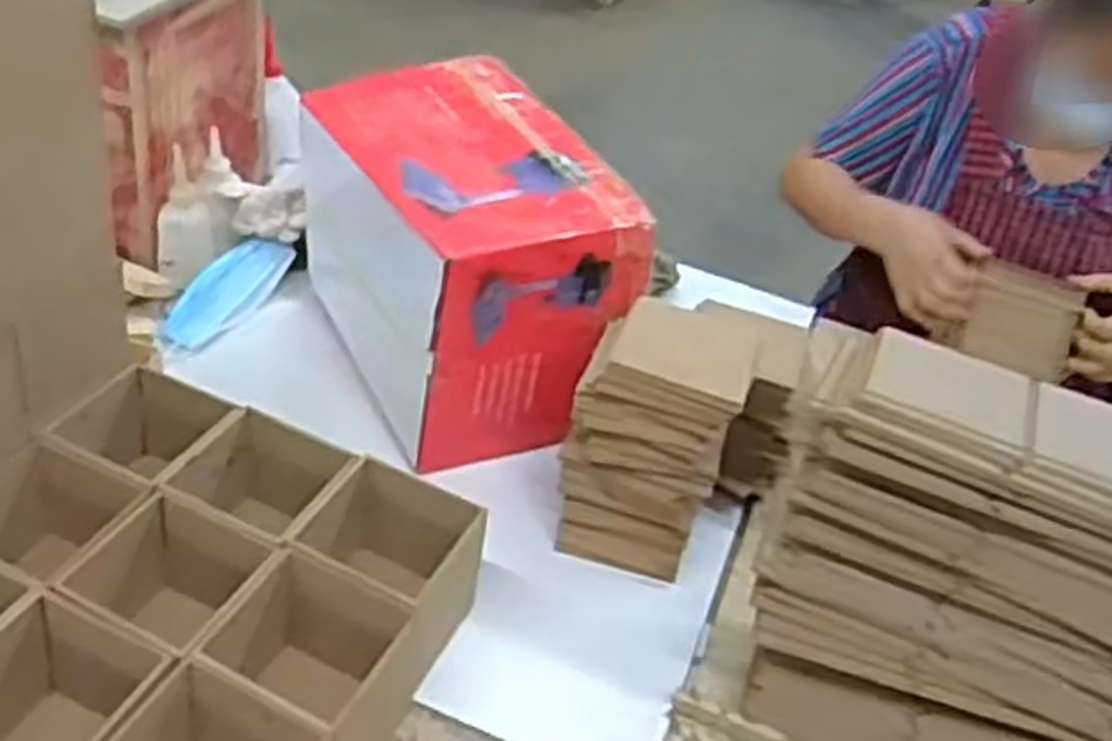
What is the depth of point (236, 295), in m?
1.207
